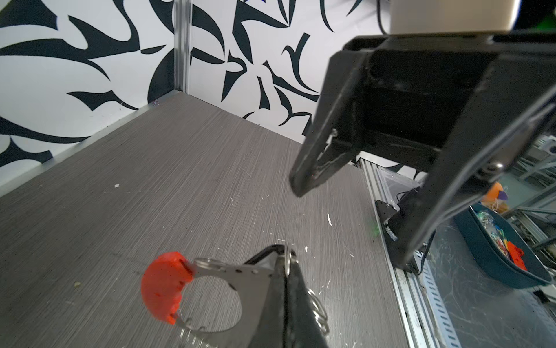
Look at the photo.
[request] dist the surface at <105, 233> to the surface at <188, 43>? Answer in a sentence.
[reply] The surface at <188, 43> lies at a distance from the surface at <105, 233> of about 568 millimeters.
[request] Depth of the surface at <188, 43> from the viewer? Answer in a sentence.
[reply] In camera coordinates, the surface at <188, 43> has a depth of 627 millimeters.
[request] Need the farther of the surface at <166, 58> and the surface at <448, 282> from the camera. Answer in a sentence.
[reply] Between the surface at <166, 58> and the surface at <448, 282>, the more distant from the lens is the surface at <166, 58>.
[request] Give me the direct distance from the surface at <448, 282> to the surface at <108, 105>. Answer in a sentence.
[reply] The direct distance between the surface at <448, 282> and the surface at <108, 105> works out to 930 millimeters.
